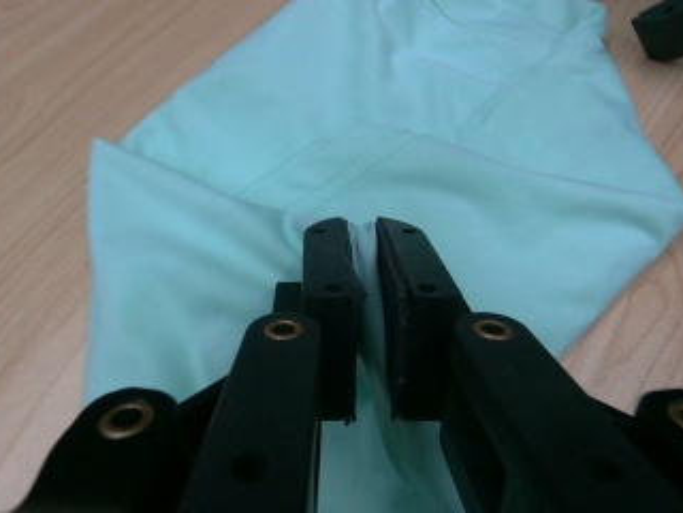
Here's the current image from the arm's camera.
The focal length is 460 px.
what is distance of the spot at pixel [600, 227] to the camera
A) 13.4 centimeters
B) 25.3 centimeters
A
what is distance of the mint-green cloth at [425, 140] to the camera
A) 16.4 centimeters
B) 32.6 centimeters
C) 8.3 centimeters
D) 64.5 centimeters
A
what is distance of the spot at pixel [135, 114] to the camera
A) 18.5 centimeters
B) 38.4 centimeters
A
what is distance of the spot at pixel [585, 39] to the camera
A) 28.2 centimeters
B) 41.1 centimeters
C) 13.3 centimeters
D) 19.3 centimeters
D
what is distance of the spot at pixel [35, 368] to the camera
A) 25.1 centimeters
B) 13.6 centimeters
B
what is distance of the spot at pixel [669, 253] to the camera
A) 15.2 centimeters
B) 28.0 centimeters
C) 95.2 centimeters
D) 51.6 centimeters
A
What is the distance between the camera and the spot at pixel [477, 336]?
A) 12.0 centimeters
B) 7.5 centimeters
B
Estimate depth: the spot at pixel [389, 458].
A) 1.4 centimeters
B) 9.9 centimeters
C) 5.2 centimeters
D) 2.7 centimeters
B
